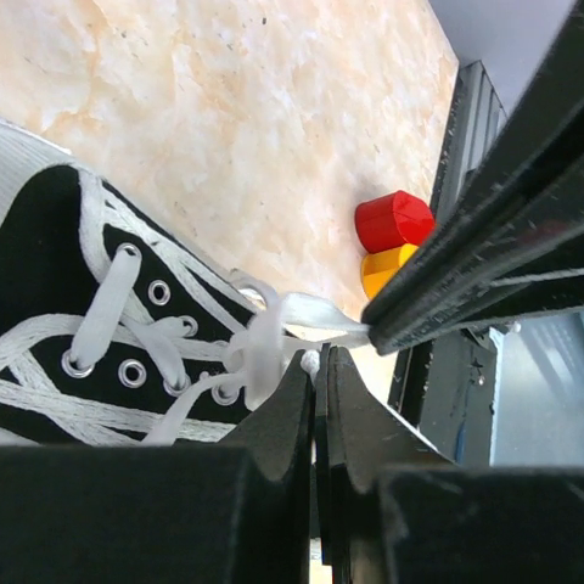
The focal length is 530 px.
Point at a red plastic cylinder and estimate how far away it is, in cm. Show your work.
Pixel: (392, 218)
Edge pixels: (389, 195), (399, 246)
Apparent size = sqrt((399 - 389)^2 + (246 - 195)^2) = 52 px
True size ≈ 3.6 cm
Depth = focal length * true size / apparent size = 530 * 3.6 / 52 = 36.7 cm
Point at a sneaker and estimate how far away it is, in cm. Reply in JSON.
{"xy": [20, 319], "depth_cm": 14.2}
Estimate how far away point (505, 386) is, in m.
0.523
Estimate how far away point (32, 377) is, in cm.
13.7
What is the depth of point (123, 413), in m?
0.150
